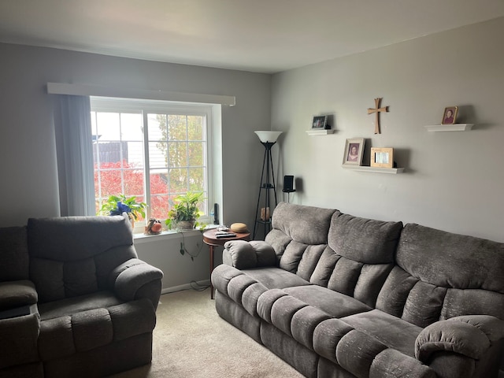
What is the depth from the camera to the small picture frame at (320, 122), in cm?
397.7
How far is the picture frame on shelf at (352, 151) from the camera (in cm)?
363.3
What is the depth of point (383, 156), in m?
3.357
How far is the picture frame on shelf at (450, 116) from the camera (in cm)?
286.9
